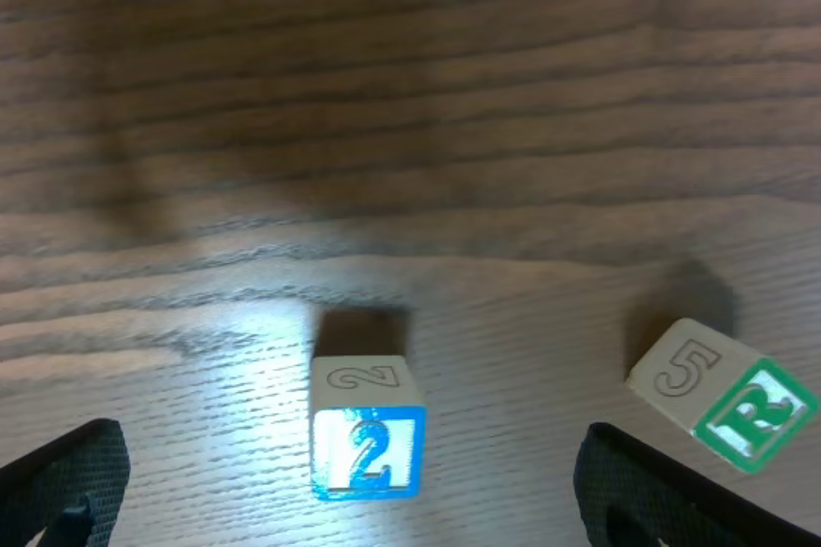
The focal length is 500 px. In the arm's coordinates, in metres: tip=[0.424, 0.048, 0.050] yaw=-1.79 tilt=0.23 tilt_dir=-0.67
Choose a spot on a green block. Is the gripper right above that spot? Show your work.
Green block: at (767, 404)
Spot straight below the gripper: (325, 335)
Offset right in the picture ≈ 0.124 m
Offset up in the picture ≈ -0.012 m
Picture right, in the arm's axes = (cos(yaw), sin(yaw)) = (cos(-1.79), sin(-1.79)) = (-0.217, -0.976)
Picture up, in the arm's axes = (-sin(yaw), cos(yaw)) = (0.976, -0.217)
Move = offset right · picture right + offset up · picture up = 0.124 · (-0.217, -0.976) + (-0.012) · (0.976, -0.217) = (-0.039, -0.118) m
Goal = tip + move = (0.424, 0.048) + (-0.039, -0.118) = (0.385, -0.070) m
Distance to move = √((-0.039)² + (-0.118)²) = 0.124 m
Lined up (within 0.02 m)? 0.124 ≥ 0.02, so no
